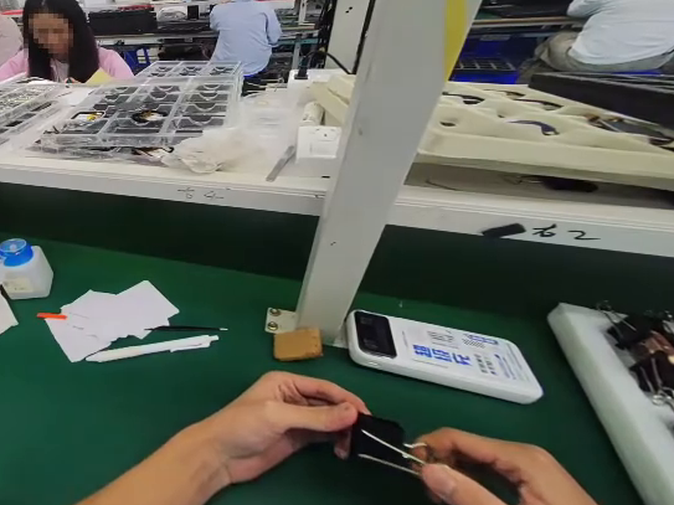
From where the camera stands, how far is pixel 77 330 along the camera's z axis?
435mm

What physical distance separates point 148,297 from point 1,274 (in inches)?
7.46

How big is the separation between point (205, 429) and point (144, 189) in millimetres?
260

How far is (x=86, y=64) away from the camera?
910mm

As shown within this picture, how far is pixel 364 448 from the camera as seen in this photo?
1.141 ft

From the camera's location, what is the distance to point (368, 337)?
49.8cm

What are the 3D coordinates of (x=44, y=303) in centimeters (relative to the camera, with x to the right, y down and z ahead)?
(-35.4, 10.8, 44.6)

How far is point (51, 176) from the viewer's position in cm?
33.0

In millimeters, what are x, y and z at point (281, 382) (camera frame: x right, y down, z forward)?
(-50, 142, 387)

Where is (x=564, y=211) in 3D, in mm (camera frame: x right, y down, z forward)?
(156, -49, 402)

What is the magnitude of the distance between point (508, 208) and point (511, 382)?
230mm

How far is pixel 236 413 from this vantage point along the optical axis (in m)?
0.345

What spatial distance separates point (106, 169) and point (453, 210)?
0.301 metres

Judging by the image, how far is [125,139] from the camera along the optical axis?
369 millimetres

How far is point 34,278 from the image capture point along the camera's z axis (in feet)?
1.384

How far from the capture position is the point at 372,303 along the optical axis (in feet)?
1.955
